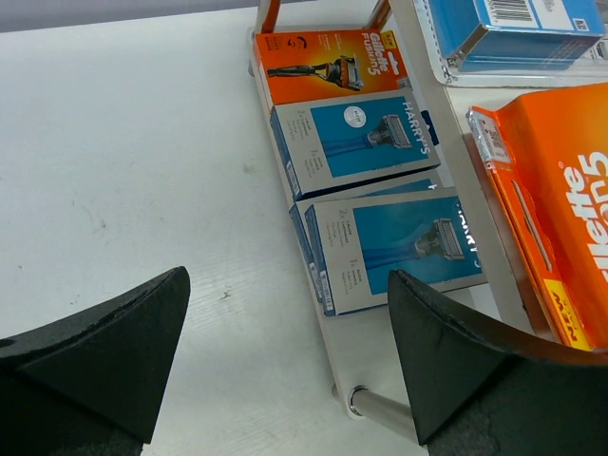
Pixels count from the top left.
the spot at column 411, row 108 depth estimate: 47.8 centimetres
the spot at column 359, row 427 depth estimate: 46.0 centimetres
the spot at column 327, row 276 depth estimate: 36.2 centimetres
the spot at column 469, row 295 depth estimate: 47.0 centimetres
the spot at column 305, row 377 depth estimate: 45.9 centimetres
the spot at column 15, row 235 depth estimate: 42.2 centimetres
